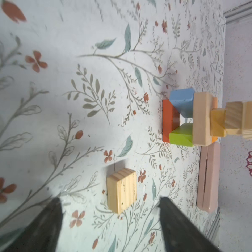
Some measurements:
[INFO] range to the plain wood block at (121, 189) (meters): 0.133
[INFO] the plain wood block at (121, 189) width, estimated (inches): 1.3
